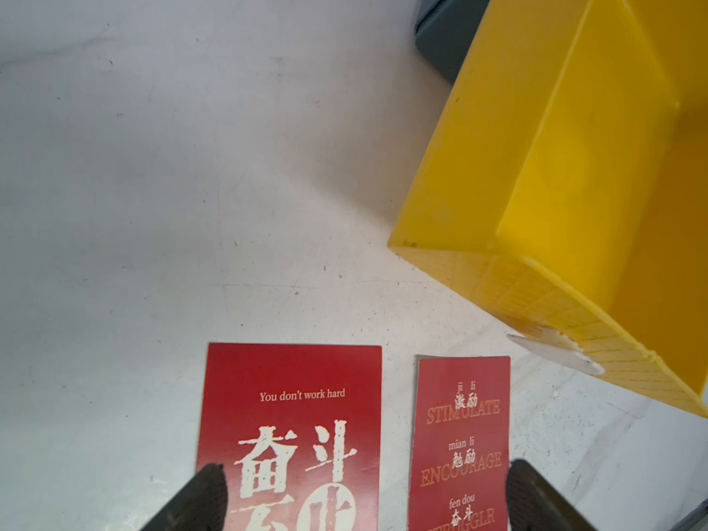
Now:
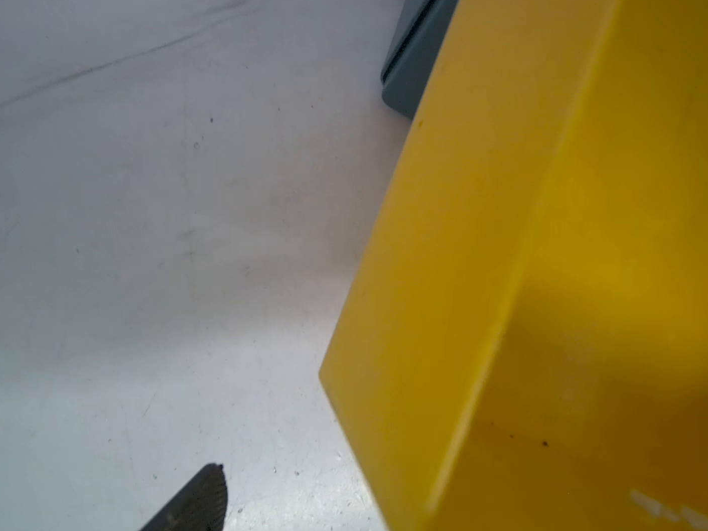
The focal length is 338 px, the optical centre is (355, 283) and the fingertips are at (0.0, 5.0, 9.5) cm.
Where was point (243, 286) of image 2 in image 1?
[313, 115]
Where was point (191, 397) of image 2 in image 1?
[269, 188]
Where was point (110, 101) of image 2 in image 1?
out of view
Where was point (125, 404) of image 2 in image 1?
[218, 175]
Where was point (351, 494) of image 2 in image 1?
[376, 307]
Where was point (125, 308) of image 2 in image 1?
[227, 99]
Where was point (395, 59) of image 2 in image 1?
[426, 18]
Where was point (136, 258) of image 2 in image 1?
[239, 64]
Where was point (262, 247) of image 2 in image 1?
[328, 90]
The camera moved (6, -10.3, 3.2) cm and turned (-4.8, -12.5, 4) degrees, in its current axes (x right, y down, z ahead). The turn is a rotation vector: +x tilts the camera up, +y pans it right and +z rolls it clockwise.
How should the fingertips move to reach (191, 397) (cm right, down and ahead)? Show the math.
Match in image 1: (269, 188)
Lens distortion: small
Without the rotation = (269, 188) rotated by (4.8, 12.5, -4) degrees = (336, 164)
Parallax in y = 164 - 397 = -233 px
Pixels from centre = 164 - 283 = -119 px
Depth = (focal length · move down - pixels from centre · move ahead) / parallax = (338 · (-10.3) - (-119) · 3.2) / (-233) = (-3481.4 - (-380.8)) / (-233) = -3100.6 / (-233) = 13.3 cm
Right of the camera ≈ -6.5 cm
Down from the camera ≈ 4.2 cm
From the fingertips = (right, down, depth) - fingertips = (-6.5, 4.2, 13.3) - (0.0, 5.0, 9.5) = (-6.5, -0.8, 3.8) cm
Between the fingers? no
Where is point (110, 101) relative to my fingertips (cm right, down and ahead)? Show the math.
Match in image 1: out of view, so can't triangulate
Depth by eye ≈ 13.1 cm
Right of the camera ≈ -9.6 cm
Down from the camera ≈ -6.6 cm
From the fingertips = (right, down, depth) - fingertips = (-9.6, -6.6, 13.1) - (0.0, 5.0, 9.5) = (-9.6, -11.6, 3.6) cm
Between the fingers? no
